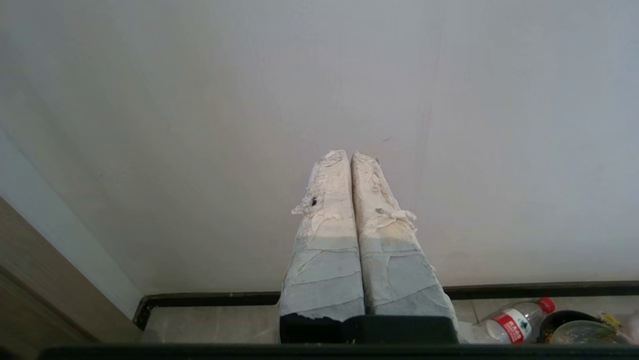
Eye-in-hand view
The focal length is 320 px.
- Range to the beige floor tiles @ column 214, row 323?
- 0.782 m
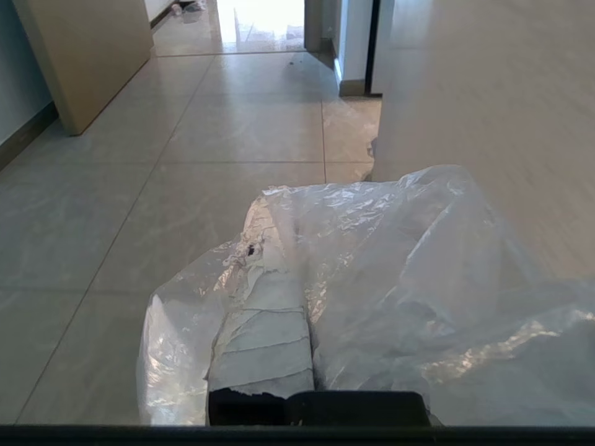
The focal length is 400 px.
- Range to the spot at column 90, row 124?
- 1.669 m
